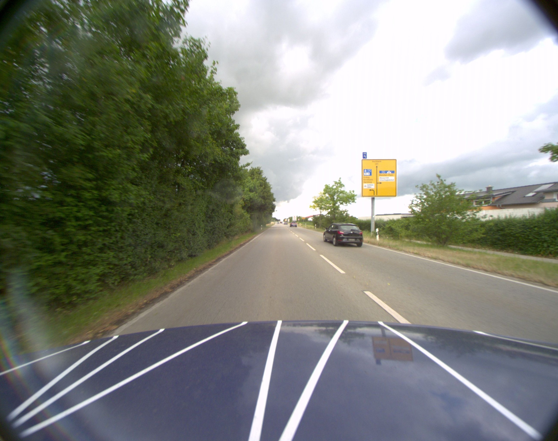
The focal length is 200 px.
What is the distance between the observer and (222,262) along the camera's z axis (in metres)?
8.24

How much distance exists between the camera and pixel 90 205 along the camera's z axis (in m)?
3.47

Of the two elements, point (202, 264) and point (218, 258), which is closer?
point (202, 264)

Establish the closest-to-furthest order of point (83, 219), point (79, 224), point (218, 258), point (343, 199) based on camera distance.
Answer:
point (79, 224)
point (83, 219)
point (218, 258)
point (343, 199)

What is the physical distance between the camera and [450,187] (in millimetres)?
9280

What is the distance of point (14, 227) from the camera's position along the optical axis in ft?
8.63

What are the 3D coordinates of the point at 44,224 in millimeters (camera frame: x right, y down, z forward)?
(-3561, 23, 2956)

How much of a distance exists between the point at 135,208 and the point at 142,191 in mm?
1037

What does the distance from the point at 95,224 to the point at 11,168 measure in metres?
1.71

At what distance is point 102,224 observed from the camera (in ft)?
12.5

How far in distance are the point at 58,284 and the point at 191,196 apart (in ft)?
16.5

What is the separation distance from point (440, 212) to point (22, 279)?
563 inches

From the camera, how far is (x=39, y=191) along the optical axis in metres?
2.91

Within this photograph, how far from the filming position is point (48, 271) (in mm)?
3176

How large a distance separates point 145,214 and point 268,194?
24147 millimetres

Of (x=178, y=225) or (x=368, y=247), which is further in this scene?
(x=368, y=247)

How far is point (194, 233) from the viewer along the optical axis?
853cm

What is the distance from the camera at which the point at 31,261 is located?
9.92ft

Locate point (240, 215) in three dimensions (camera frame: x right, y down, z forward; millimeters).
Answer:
(-3735, -705, 18357)

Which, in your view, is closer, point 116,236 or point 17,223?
point 17,223

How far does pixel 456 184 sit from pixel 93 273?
13902mm

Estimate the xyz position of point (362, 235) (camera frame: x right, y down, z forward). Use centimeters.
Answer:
(421, 68, 997)

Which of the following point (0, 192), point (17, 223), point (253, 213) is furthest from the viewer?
point (253, 213)
